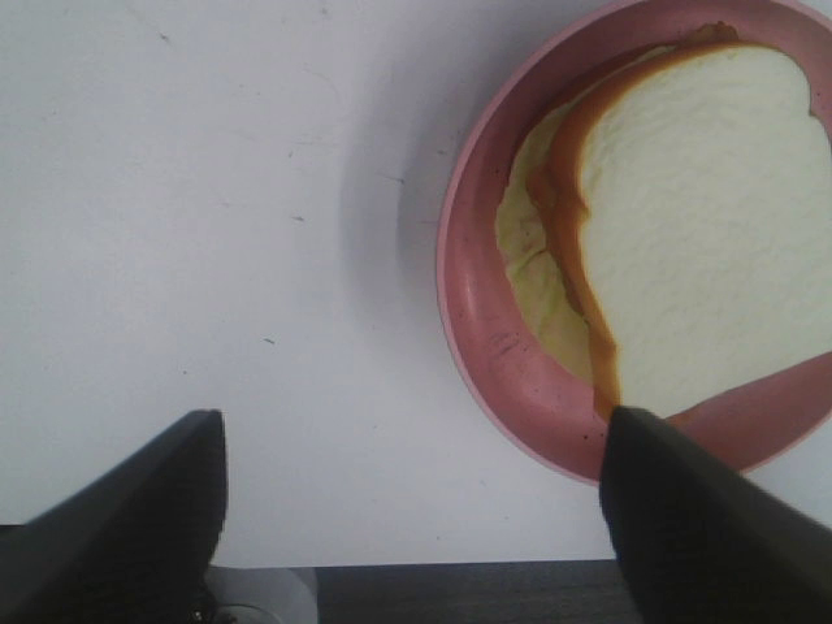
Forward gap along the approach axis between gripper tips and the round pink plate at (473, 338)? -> For the fingertips to be even with the round pink plate at (473, 338), the arm must advance 0.153 m.
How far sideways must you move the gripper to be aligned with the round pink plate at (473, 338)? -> Compared with the fingertips, the round pink plate at (473, 338) sits off to the side by 0.028 m right.
